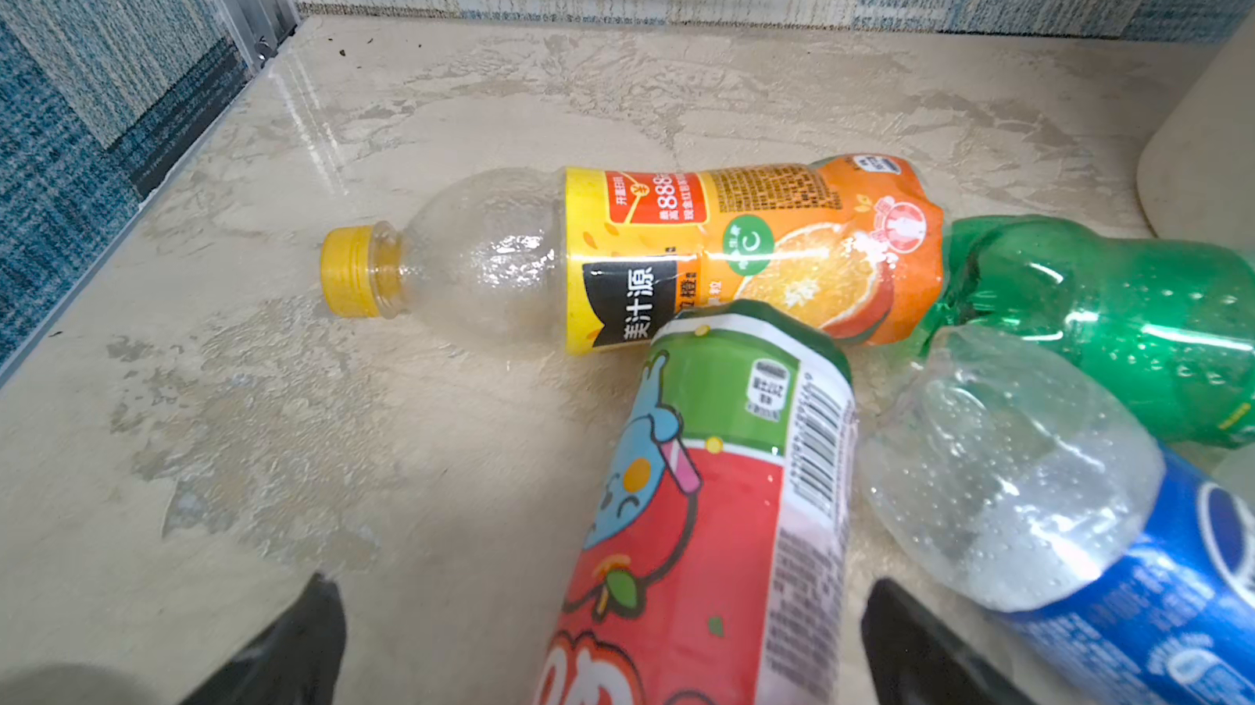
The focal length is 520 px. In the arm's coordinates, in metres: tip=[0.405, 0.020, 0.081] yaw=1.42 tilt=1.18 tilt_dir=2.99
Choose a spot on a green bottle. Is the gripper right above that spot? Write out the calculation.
Green bottle: pixel (1207, 346)
Where the gripper would land: (597, 614)
Gap right in the image ≈ 0.170 m
Gap up in the image ≈ 0.063 m
Image right, in the arm's axes = (cos(yaw), sin(yaw)) = (cos(1.42), sin(1.42)) = (0.150, 0.989)
Image up, in the arm's axes = (-sin(yaw), cos(yaw)) = (-0.989, 0.150)
Move = gap right × image right + gap up × image up = 0.170 × (0.150, 0.989) + 0.063 × (-0.989, 0.150) = (-0.037, 0.178) m
New position = tip + move = (0.405, 0.020) + (-0.037, 0.178) = (0.368, 0.198) m
Length of the move = √((-0.037)² + 0.178²) = 0.182 m
Lined up (within 0.02 m)? 0.182 ≥ 0.02, so no
